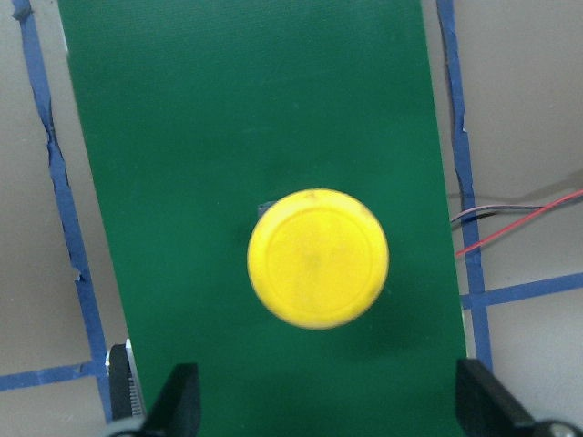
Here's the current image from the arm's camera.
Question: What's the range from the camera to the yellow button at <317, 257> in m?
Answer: roughly 0.146 m

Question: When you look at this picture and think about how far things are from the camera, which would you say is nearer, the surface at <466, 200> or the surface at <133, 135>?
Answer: the surface at <133, 135>

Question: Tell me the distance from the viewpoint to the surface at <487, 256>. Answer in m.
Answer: roughly 0.263 m

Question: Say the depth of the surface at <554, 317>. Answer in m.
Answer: roughly 0.269 m

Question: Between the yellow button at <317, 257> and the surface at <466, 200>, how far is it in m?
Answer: roughly 0.151 m

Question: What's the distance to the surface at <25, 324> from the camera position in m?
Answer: roughly 0.259 m

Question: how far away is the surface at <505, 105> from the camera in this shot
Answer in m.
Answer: roughly 0.253 m

